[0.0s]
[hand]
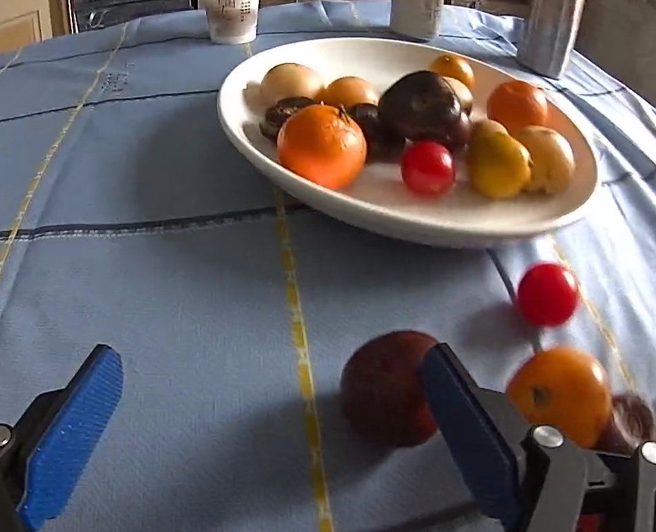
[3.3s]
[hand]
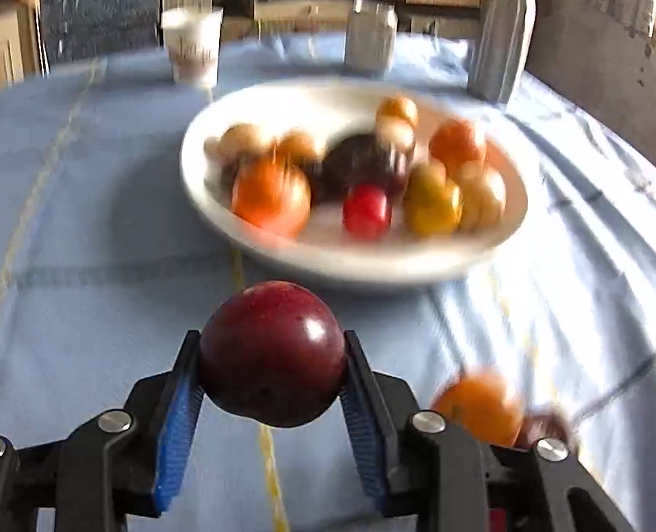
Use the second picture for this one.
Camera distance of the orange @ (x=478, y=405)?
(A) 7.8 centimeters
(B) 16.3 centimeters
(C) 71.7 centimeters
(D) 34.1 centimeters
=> (B) 16.3 centimeters
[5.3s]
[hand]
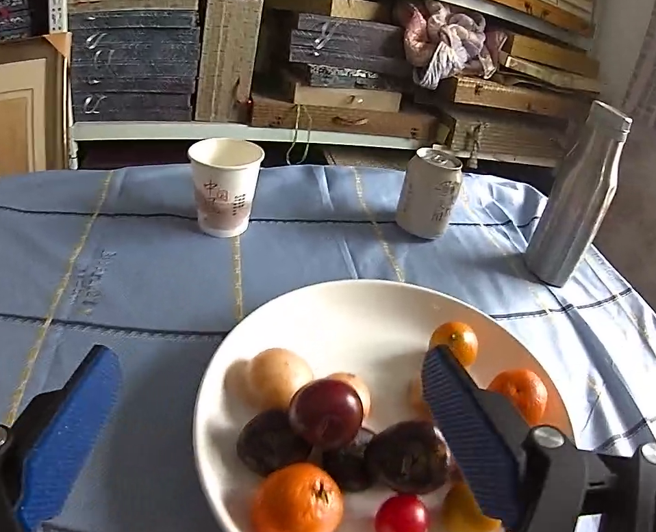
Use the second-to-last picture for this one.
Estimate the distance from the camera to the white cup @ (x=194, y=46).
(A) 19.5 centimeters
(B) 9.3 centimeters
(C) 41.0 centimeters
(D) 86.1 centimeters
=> (C) 41.0 centimeters
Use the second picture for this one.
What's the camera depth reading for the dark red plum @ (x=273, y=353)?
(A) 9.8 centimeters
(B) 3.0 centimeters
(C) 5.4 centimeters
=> (A) 9.8 centimeters
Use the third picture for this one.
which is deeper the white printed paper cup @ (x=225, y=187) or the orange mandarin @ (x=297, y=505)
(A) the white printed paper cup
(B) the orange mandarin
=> (A) the white printed paper cup
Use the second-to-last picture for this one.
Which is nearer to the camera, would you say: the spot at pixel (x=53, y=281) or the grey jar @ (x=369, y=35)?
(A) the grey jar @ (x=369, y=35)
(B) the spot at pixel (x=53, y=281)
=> (B) the spot at pixel (x=53, y=281)
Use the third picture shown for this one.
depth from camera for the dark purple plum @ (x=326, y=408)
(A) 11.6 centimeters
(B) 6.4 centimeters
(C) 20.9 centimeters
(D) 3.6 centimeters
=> (C) 20.9 centimeters
